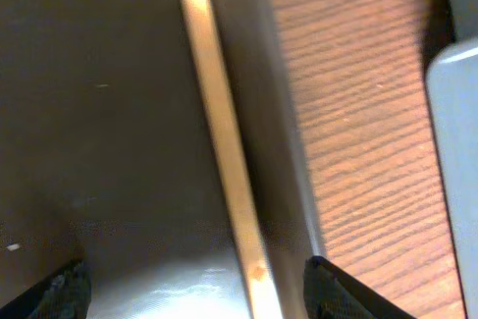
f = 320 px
What lateral offset separates the chopstick from the gripper's fingertips? Answer in inches.
right 0.4
How much more must the gripper move forward for its fingers to be level with the chopstick? Answer in inches.
1.1
From the gripper's perspective, how far above or below its aim is the chopstick? Answer in inches.
up 1.1
